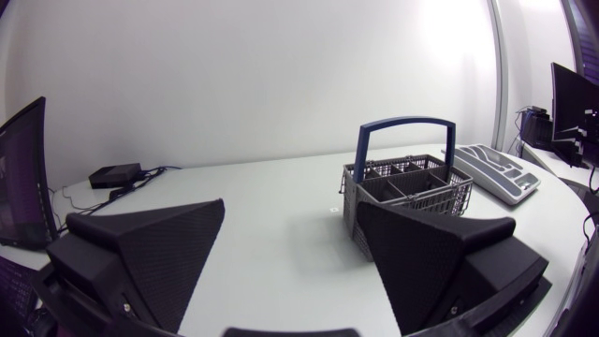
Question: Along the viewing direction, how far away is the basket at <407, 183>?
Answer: The basket at <407, 183> appears at a camera distance of 35 centimetres.

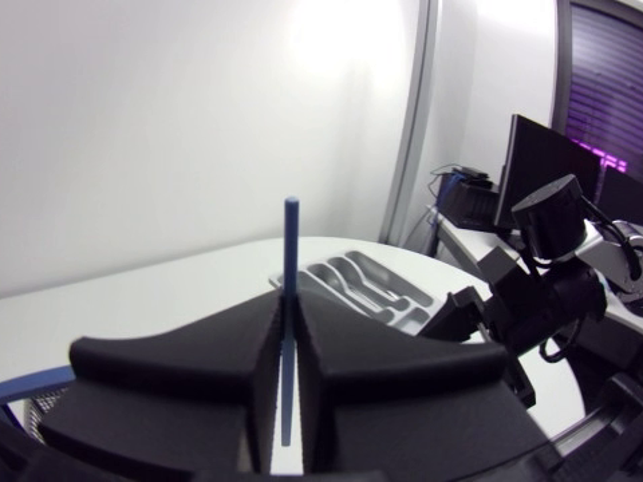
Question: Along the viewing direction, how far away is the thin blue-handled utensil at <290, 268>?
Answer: The thin blue-handled utensil at <290, 268> appears at a camera distance of 10 centimetres.

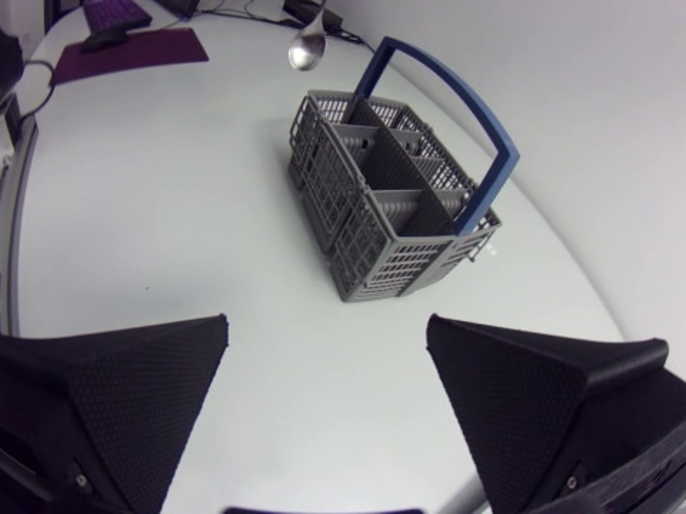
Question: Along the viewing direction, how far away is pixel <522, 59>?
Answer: Pixel <522, 59> appears at a camera distance of 54 centimetres.

